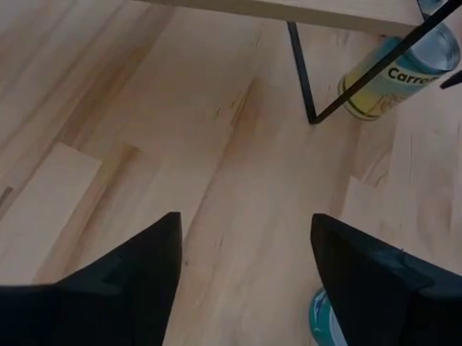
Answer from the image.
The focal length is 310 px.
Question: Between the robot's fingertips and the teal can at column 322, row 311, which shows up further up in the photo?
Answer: In the photo, the robot's fingertips appear further up.

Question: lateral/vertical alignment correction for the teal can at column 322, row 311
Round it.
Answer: Go 7 centimetres to the right and 14 centimetres down.

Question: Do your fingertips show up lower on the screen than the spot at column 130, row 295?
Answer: No.

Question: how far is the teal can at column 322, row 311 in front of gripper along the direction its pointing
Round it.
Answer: I'd say 11 centimetres.

